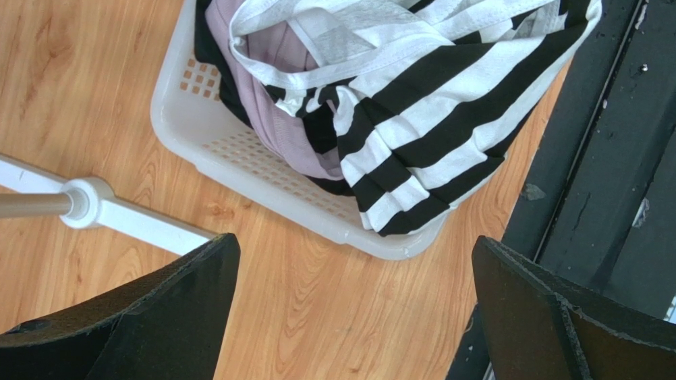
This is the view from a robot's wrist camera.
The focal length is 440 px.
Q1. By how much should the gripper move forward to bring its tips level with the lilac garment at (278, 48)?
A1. 0.191 m

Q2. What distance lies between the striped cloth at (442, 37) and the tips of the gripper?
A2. 0.148 m

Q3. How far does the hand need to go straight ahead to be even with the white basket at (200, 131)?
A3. 0.207 m

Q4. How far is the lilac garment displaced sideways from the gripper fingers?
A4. 0.056 m left

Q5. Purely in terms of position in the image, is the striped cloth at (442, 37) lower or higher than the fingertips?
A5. higher

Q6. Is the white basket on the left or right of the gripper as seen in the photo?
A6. left

